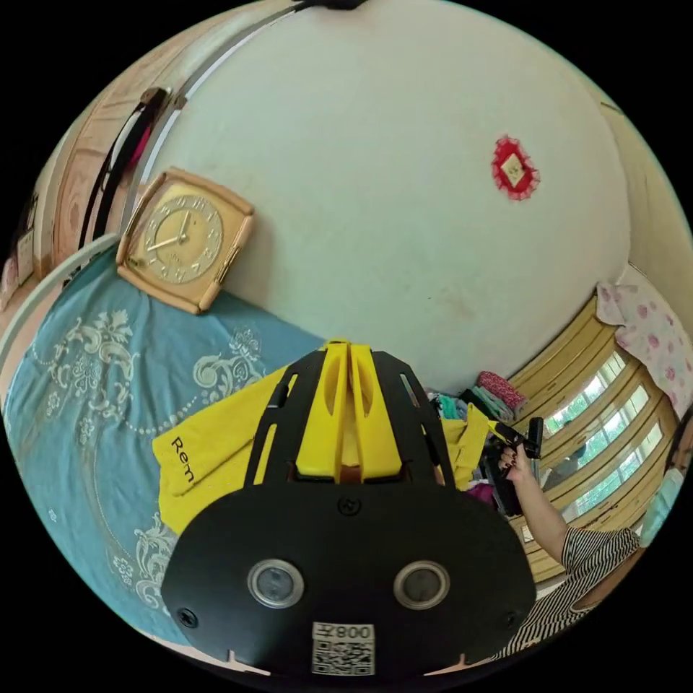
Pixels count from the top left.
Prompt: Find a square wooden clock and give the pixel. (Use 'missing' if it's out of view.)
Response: <184, 238>

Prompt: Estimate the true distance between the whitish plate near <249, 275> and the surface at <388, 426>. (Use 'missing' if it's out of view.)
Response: missing

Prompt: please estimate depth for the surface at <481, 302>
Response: 912 millimeters

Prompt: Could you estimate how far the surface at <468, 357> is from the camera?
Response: 1216 millimeters

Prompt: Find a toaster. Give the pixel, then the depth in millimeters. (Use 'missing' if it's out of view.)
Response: missing

